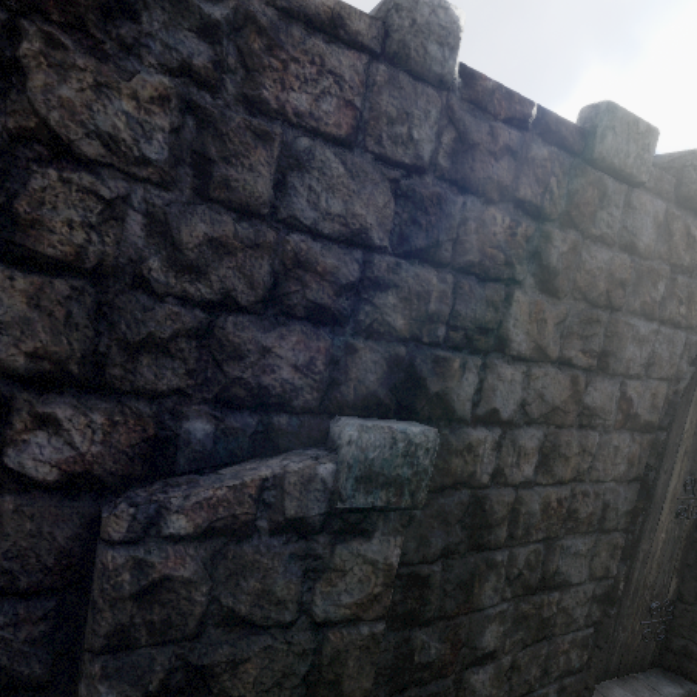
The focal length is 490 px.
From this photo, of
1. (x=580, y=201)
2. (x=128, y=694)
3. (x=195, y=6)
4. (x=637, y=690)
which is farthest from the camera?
(x=637, y=690)

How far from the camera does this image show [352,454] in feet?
6.97

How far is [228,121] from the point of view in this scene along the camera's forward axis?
82.1 inches

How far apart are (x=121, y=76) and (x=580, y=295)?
9.04ft

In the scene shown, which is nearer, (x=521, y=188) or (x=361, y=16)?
(x=361, y=16)

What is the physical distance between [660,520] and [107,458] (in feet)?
16.5

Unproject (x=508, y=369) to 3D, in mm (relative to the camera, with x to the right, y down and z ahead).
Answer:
(971, 134, 2985)

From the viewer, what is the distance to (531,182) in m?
2.85

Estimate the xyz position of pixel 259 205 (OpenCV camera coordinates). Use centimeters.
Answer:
(-38, -60, 217)

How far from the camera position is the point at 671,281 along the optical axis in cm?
363

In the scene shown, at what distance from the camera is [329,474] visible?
2.13m

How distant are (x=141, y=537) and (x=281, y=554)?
1.91 feet

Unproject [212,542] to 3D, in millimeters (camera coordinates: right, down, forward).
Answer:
(-546, 778, 1935)

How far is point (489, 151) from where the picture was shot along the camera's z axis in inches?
106

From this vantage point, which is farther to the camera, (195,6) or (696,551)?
(696,551)

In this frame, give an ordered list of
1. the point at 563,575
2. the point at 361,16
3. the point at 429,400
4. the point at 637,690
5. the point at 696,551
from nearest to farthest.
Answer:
the point at 361,16, the point at 429,400, the point at 563,575, the point at 637,690, the point at 696,551

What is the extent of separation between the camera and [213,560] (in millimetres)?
1947

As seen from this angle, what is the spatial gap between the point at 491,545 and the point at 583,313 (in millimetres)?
1626

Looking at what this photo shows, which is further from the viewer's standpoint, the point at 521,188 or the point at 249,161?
the point at 521,188

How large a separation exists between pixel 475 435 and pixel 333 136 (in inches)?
70.6

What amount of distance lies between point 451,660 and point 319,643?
129cm

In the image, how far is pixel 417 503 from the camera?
2.31 metres

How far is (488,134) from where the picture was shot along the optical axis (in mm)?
2661
